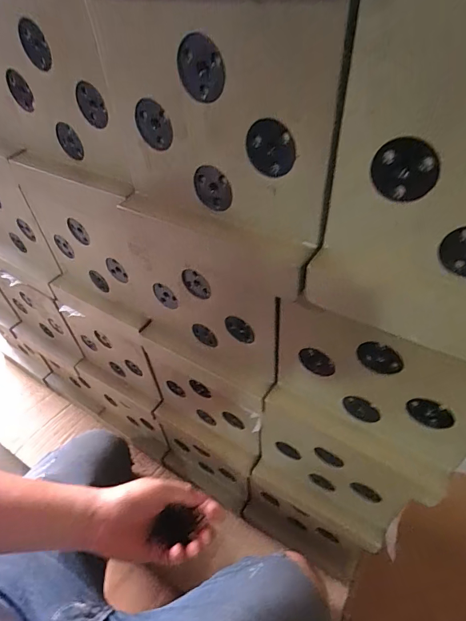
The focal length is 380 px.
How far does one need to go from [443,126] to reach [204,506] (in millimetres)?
427

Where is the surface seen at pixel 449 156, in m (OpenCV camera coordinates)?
(0.112, -0.079, 0.205)

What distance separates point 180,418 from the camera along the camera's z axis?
59.0 centimetres

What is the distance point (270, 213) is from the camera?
274mm

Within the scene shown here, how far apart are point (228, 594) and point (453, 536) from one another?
1.759 feet

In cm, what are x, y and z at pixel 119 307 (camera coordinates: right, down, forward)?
(-15.6, -0.3, 51.6)

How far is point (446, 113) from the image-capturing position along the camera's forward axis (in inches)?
7.75

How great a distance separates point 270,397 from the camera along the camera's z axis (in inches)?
16.77

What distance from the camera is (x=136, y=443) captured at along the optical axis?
29.65 inches

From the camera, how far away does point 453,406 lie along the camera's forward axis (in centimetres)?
29.5

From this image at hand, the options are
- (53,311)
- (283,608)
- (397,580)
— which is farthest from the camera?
(397,580)

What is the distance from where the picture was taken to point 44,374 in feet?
2.894

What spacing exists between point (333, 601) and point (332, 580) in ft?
0.095

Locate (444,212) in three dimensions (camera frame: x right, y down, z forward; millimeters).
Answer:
(120, -55, 221)

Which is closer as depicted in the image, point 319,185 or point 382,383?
point 319,185

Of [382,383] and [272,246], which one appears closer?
[272,246]

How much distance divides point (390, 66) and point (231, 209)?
0.446ft

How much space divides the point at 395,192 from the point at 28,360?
90.5 cm

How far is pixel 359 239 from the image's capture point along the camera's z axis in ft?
0.826

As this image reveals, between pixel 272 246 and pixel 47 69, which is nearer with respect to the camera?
pixel 272 246

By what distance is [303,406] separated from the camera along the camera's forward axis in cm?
40.8

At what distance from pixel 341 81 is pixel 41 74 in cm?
26.9

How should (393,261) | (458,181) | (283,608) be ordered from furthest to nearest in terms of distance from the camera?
(283,608)
(393,261)
(458,181)
